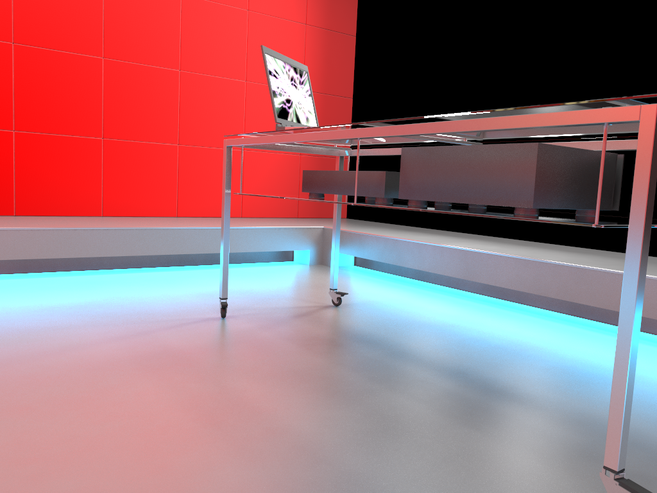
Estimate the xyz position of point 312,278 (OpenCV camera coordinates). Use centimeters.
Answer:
(-9, 18, 320)

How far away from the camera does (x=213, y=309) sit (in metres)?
2.32

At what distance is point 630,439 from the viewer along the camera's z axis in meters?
1.26

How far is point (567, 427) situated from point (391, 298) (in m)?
1.46

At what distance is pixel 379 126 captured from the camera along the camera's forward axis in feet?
4.63

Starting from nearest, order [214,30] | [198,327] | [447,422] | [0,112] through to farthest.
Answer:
[447,422] < [198,327] < [0,112] < [214,30]

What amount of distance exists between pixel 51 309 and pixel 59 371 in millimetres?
777

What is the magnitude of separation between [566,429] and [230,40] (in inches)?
140

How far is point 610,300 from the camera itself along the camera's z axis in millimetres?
2193

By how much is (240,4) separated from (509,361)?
3.32 m

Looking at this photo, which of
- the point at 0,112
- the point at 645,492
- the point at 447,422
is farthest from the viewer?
the point at 0,112

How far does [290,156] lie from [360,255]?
1.36 metres

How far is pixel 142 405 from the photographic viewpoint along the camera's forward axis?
1.31 m

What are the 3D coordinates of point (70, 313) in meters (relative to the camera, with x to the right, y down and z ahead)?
(-0.97, 0.25, 2.13)

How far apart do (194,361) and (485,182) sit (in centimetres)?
95

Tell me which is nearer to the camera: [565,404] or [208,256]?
[565,404]

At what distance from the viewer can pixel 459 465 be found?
3.61 feet

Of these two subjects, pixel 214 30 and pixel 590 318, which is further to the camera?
pixel 214 30

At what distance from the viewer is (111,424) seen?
120 cm

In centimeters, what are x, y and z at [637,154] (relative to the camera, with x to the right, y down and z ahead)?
(49, -15, 91)

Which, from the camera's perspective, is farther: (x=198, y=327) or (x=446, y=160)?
(x=198, y=327)

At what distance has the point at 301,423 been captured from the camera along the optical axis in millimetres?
1255

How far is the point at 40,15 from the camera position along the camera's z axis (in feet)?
11.0
